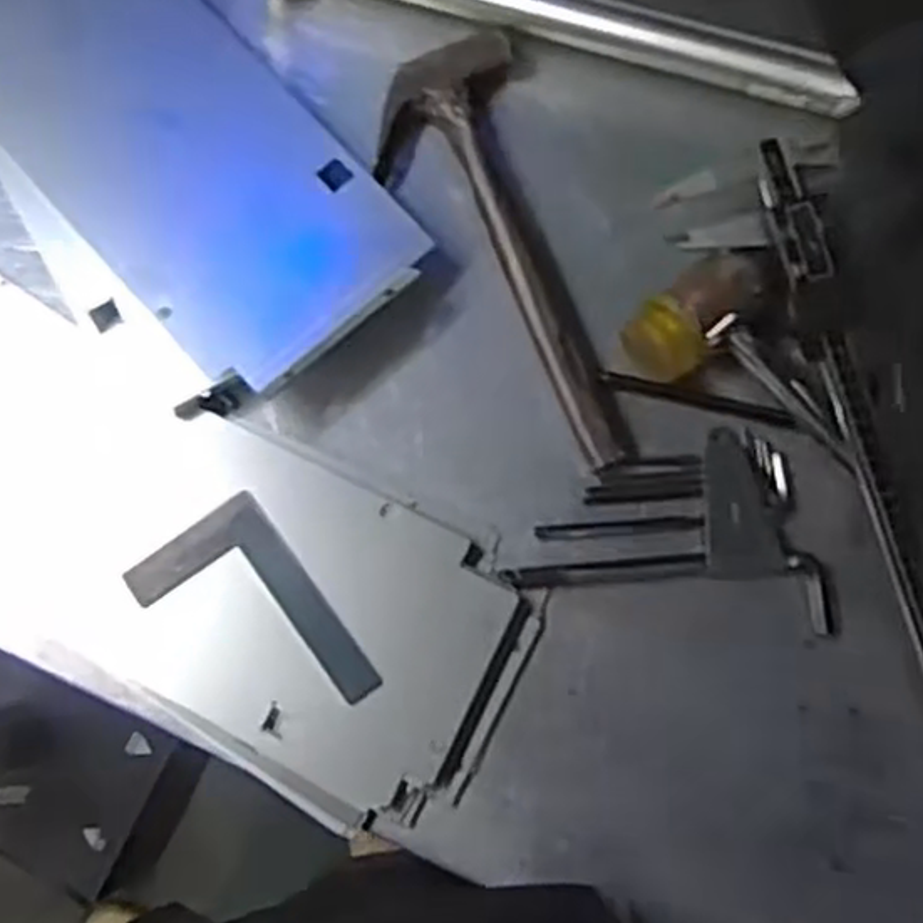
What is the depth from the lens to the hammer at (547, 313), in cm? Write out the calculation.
Edges: (462, 37), (592, 469)
Real size across the line of sight ≈ 25.6 cm
Size in pixels = √((592 - 462)² + (469 - 37)²) = 451 px
Focal length ≈ 1130 px
Depth = focal length · real size / size in pixels = 1130 · 25.6 / 451 = 64.1 cm
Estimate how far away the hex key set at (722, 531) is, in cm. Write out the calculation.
Edges: (500, 571), (837, 624)
Real size across the line of sight ≈ 18.6 cm
Size in pixels = √((837 - 500)² + (624 - 571)²) = 341 px
Depth = focal length · real size / size in pixels = 1130 · 18.6 / 341 = 61.6 cm
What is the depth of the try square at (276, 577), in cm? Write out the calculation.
Edges: (216, 507), (357, 704)
Real size across the line of sight ≈ 12.8 cm
Size in pixels = √((357 - 216)² + (704 - 507)²) = 242 px
Depth = focal length · real size / size in pixels = 1130 · 12.8 / 242 = 59.8 cm
